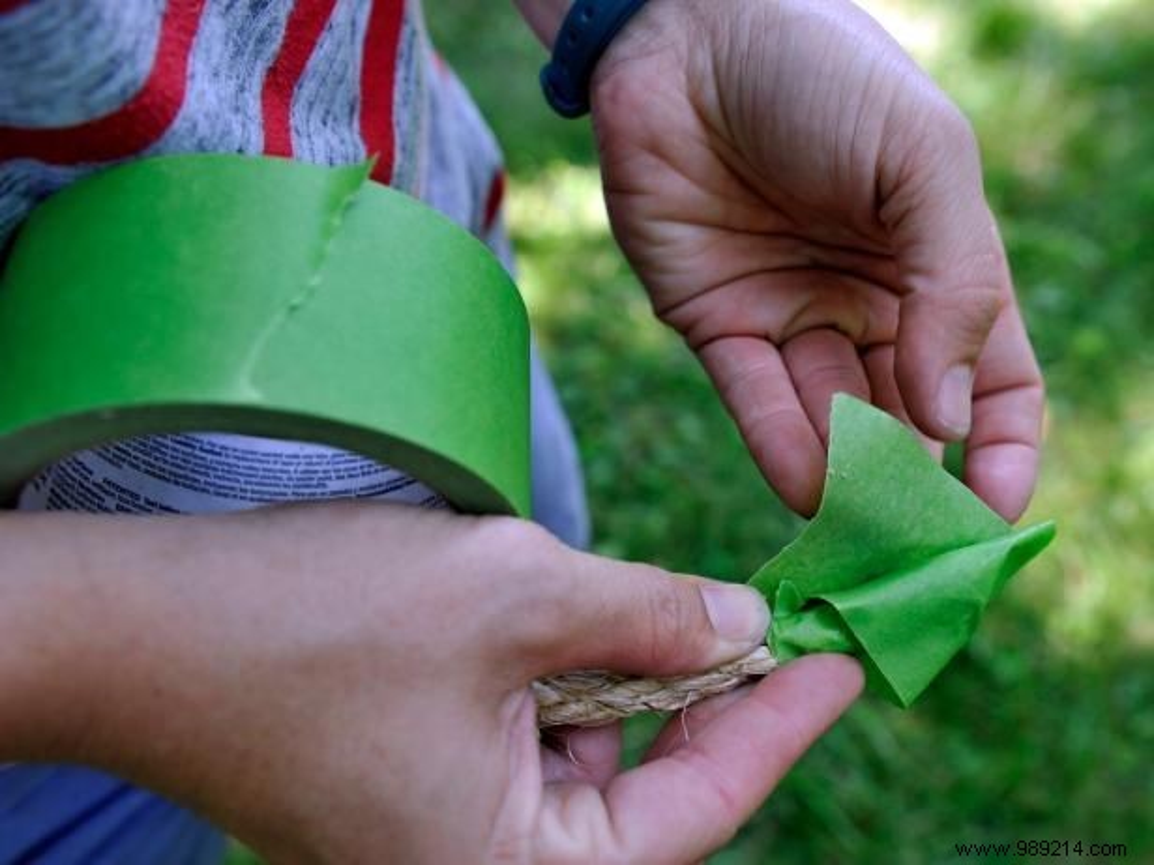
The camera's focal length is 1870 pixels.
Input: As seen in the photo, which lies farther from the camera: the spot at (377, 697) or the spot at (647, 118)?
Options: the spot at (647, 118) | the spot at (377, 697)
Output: the spot at (647, 118)
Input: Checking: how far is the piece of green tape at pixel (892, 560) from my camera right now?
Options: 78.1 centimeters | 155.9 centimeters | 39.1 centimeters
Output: 39.1 centimeters
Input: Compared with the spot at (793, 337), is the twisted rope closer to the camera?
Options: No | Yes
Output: Yes
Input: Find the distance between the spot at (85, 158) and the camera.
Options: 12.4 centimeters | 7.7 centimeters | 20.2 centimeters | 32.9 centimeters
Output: 32.9 centimeters
